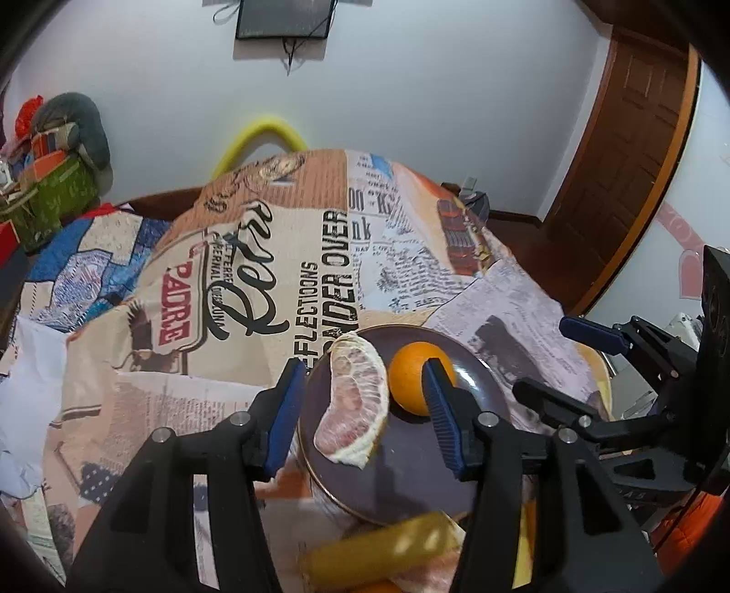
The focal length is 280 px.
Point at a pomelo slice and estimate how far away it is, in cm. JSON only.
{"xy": [353, 421], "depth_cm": 20.6}
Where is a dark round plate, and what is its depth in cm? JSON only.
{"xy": [406, 480], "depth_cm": 19.2}
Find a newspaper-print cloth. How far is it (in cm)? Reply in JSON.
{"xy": [297, 250], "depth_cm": 40.8}
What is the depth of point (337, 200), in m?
0.483
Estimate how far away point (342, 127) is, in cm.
122.5
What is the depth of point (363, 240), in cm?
45.2
